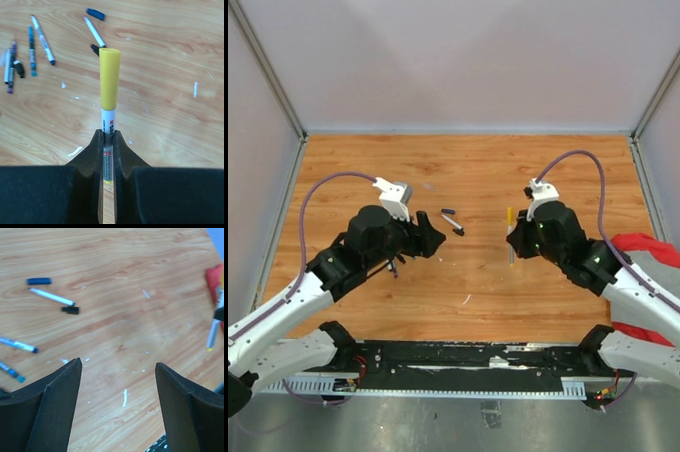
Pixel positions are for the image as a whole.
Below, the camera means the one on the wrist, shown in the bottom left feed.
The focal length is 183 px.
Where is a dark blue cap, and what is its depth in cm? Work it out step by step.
Location: (39, 281)
Endpoints: (26, 281), (51, 280)
Span in the image = sqrt((51 - 26)^2 + (281 - 280)^2) = 25 px
Actual span: about 4.5 cm
Depth = focal length * actual span / span in the image = 183 * 4.5 / 25 = 32.9 cm
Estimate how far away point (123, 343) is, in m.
0.389
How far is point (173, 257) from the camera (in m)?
0.521
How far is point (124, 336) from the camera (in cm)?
39.5
